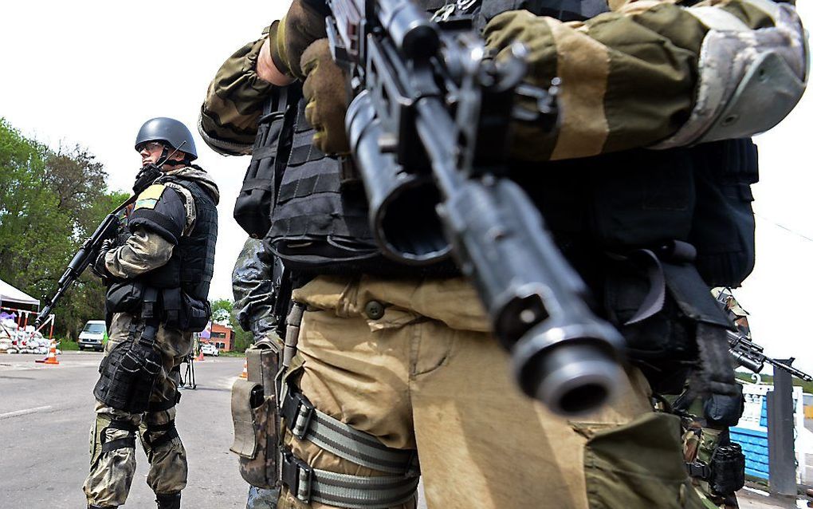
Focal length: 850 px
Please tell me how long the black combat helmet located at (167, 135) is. 0.26 meters
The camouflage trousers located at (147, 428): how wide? 0.35 meters
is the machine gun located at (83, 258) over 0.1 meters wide no
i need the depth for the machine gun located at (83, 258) 3.94 meters
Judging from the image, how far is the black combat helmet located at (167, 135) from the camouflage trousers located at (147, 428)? 1.35 meters
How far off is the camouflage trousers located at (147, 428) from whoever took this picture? 3.39 meters
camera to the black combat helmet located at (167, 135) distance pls 3.92 meters
